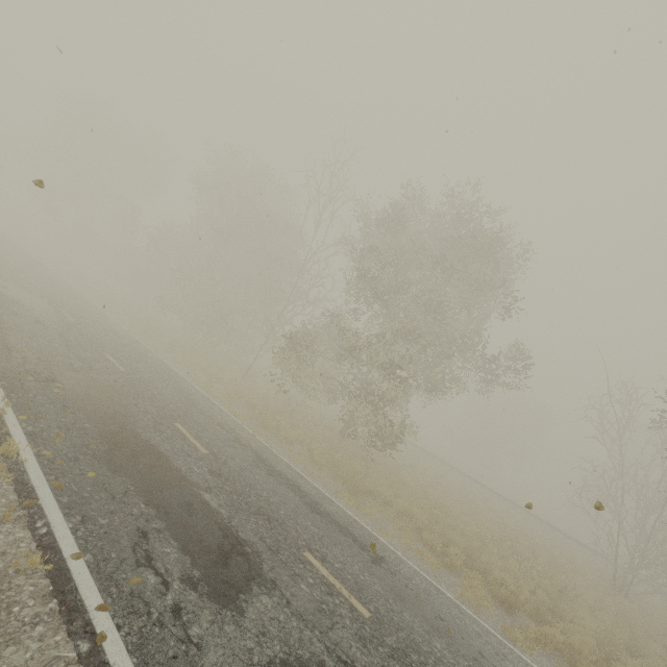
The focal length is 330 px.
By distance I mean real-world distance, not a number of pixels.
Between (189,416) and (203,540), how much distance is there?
5.45m

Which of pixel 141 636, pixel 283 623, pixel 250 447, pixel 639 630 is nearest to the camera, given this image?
pixel 141 636

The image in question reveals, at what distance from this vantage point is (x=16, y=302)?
40.3 feet

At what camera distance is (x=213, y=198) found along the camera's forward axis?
98.3 feet

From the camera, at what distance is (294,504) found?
8.14m

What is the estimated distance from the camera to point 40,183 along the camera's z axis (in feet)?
7.23

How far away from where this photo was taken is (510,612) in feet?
30.1

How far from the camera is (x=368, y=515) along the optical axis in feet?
34.9

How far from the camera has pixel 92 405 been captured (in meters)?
7.72

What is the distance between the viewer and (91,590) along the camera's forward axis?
3.76 m

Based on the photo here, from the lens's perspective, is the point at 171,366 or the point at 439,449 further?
the point at 439,449

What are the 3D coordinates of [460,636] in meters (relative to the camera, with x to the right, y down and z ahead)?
(2.46, 5.88, 6.48)

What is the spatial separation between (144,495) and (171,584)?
71.9 inches

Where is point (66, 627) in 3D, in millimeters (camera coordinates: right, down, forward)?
(-2712, 2986, 3383)

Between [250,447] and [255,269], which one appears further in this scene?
[255,269]

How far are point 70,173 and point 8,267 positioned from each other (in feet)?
89.6

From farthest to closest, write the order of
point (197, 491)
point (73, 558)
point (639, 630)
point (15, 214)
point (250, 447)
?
point (15, 214) > point (639, 630) > point (250, 447) > point (197, 491) > point (73, 558)

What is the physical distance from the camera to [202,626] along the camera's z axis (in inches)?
156

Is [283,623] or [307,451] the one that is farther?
[307,451]

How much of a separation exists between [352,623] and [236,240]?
81.9 ft

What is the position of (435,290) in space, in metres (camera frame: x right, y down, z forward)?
(5.20, -2.21, 17.08)

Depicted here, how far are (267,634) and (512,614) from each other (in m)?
8.50
